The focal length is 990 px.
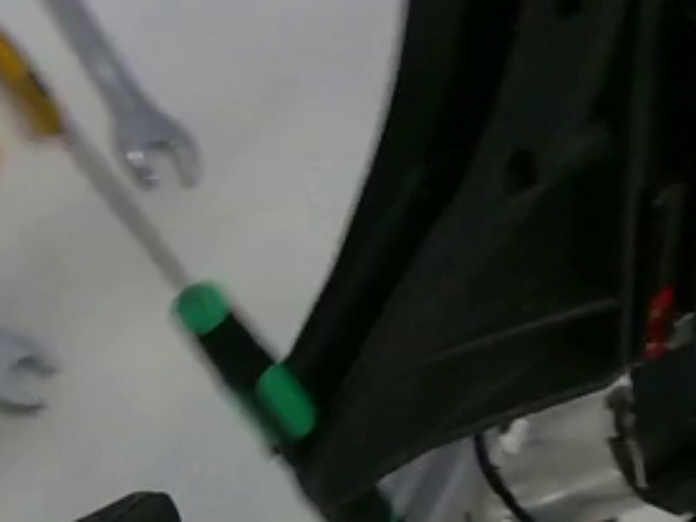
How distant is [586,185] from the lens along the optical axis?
194 mm

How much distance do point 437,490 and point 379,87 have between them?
0.253m

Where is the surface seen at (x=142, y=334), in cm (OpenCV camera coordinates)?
(-8.3, 3.1, 42.2)

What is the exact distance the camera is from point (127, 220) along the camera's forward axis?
442 mm

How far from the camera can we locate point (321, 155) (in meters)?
0.554

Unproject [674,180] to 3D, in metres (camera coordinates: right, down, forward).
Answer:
(0.067, -0.017, 0.199)

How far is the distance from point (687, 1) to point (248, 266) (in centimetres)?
32.4

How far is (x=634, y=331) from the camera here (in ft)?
0.719

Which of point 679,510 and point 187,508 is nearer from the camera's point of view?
point 187,508

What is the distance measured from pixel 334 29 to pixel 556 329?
0.425 metres

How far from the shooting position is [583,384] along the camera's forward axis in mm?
225

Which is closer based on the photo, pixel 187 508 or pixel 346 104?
pixel 187 508

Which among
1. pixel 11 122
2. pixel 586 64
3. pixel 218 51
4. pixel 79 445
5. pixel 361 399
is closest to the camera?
pixel 586 64

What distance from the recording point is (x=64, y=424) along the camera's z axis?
1.245ft

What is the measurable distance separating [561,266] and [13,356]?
24.0 centimetres

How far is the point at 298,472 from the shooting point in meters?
0.207

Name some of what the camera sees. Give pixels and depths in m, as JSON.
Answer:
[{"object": "screwdriver", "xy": [283, 402], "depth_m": 0.197}]

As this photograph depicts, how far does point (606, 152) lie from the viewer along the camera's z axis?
7.49 inches
